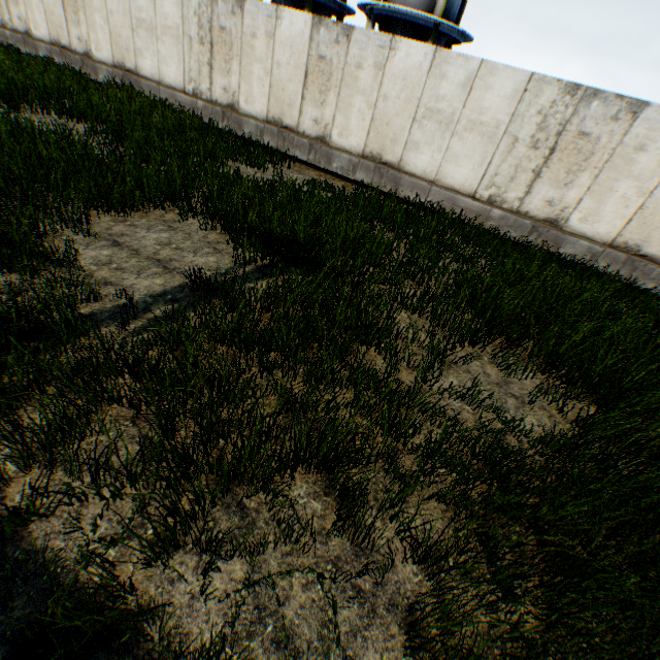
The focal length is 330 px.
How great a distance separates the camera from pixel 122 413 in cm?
289

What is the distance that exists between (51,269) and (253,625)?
4.50 meters

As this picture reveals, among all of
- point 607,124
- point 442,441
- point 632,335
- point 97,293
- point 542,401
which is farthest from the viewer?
point 607,124

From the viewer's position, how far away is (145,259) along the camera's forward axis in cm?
480

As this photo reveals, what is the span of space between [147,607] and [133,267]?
4006 millimetres

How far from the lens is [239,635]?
6.47 ft

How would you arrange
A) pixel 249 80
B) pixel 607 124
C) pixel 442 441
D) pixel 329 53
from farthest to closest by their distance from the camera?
pixel 249 80 > pixel 329 53 > pixel 607 124 > pixel 442 441

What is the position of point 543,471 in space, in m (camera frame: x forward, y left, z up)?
(3.20, -2.07, -1.37)

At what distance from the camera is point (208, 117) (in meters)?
12.1

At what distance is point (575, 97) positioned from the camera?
7.70 m

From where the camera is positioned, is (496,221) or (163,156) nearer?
(163,156)

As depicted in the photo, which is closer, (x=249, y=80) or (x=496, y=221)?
(x=496, y=221)

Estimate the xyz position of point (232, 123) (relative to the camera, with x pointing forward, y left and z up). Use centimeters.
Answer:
(1184, 350, 742)

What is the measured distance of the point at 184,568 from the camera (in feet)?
7.07

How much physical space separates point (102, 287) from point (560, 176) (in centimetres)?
1036

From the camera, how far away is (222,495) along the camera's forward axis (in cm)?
247

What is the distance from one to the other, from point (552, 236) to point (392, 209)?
4.55m

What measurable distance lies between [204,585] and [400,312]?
403 cm

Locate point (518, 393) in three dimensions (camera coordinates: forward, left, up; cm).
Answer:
(439, -251, -84)

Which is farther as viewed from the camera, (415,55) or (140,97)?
(140,97)

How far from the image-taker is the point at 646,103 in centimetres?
726

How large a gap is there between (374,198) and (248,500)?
8696 mm

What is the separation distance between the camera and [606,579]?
102 inches
